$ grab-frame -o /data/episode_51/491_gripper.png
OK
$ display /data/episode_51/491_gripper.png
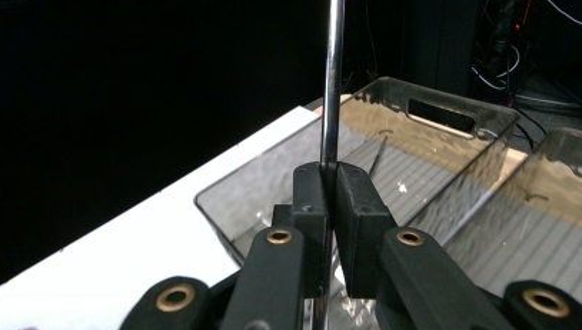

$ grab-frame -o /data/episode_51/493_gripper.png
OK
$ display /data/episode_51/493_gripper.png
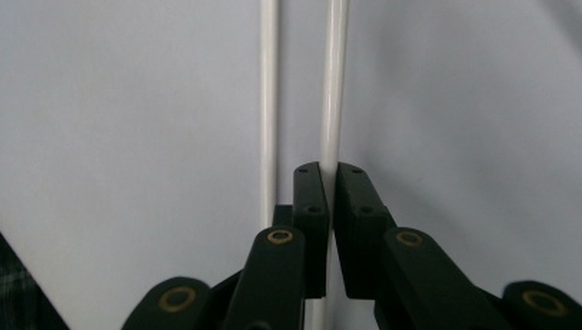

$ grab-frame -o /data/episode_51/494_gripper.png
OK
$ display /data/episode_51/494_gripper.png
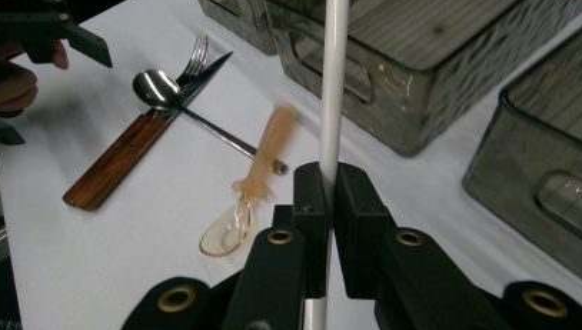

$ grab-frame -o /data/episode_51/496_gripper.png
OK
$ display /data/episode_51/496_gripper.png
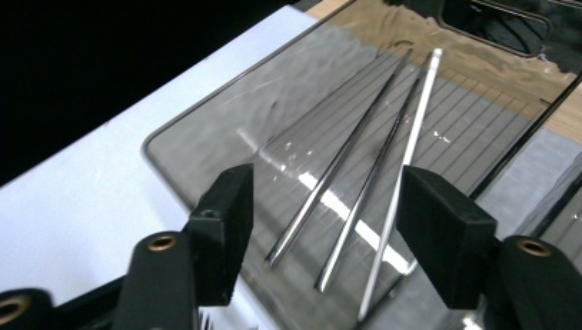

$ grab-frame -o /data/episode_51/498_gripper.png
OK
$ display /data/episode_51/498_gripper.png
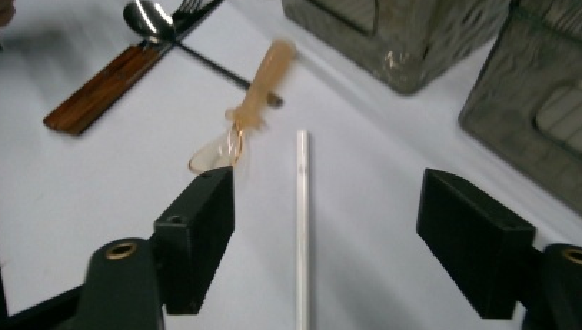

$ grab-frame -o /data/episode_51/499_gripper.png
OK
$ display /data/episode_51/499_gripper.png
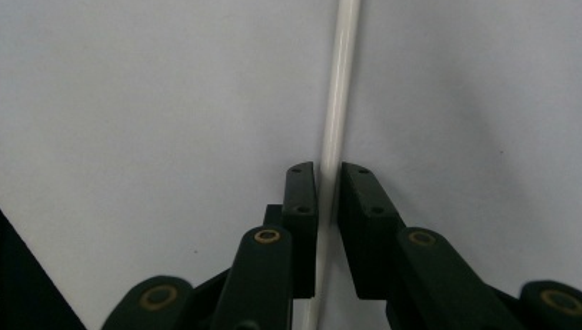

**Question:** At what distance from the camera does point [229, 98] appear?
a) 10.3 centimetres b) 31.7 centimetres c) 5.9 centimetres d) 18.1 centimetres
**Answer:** a

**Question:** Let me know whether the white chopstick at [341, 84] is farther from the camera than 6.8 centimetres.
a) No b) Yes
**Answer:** b

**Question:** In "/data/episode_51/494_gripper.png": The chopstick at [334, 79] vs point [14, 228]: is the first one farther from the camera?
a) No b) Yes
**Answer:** a

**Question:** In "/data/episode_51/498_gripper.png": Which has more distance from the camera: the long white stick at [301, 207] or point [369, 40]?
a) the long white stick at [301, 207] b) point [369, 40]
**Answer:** b

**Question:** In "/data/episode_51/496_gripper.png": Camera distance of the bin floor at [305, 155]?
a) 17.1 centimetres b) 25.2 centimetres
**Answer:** b

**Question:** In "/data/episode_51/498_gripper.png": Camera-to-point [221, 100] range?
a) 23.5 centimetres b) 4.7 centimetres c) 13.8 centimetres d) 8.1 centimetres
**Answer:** a

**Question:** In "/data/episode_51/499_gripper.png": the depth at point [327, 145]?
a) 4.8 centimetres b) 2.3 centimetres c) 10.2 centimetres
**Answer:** c

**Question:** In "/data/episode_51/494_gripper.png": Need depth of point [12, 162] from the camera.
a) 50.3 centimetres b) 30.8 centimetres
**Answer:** b

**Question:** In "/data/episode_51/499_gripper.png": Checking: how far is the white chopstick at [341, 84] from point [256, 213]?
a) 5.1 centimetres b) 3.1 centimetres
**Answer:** a

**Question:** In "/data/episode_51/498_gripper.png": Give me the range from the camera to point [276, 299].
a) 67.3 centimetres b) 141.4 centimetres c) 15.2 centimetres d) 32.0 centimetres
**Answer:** c

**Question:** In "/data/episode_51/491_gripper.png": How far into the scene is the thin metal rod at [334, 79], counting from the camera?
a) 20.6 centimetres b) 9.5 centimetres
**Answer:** b

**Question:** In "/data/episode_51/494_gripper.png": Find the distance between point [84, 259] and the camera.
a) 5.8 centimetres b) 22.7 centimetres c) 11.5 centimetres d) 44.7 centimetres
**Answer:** b

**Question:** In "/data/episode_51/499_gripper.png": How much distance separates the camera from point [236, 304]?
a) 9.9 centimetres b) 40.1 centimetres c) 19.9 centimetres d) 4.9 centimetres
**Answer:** d

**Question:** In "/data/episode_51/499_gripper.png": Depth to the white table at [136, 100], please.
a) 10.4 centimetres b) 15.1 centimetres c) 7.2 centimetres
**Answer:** a

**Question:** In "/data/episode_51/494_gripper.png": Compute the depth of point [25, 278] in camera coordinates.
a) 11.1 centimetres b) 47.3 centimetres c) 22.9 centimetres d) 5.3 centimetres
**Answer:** c

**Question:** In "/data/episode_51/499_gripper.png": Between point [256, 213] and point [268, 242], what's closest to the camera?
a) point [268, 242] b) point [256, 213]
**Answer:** a

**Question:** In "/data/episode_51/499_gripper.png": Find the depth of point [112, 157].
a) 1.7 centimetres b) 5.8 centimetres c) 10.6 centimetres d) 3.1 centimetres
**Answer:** c

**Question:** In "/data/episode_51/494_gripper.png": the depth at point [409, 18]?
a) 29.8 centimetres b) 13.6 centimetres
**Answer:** a

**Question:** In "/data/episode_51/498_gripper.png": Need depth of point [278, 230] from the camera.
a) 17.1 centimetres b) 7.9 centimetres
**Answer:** a

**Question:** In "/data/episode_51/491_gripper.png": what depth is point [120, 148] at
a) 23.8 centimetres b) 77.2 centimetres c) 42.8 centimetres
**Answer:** b

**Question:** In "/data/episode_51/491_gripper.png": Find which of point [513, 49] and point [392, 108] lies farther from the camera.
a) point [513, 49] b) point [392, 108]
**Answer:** a

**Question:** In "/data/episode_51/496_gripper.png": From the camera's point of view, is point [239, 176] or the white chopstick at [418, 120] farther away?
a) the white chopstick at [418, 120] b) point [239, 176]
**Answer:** a

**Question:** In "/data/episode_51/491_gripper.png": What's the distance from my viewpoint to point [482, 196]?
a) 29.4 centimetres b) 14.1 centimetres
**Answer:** a

